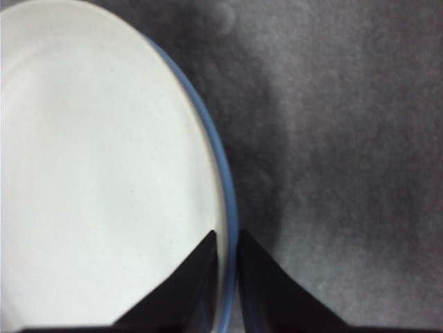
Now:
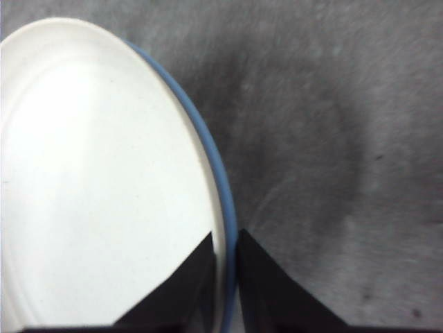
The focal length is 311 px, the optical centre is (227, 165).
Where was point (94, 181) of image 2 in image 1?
out of view
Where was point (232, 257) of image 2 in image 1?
on the gripper
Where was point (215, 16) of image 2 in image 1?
out of view
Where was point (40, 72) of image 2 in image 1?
out of view
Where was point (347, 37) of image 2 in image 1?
out of view
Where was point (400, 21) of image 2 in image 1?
out of view
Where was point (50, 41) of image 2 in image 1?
out of view
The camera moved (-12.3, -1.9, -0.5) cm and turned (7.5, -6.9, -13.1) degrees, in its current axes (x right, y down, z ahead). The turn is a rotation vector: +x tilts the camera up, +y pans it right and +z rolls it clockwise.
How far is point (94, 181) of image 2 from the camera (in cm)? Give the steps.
Match in image 1: out of view, so can't triangulate
Depth: about 16.7 cm
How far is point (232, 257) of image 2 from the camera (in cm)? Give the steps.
Match in image 1: it moves with the camera, so can't triangulate
Depth: about 10.8 cm
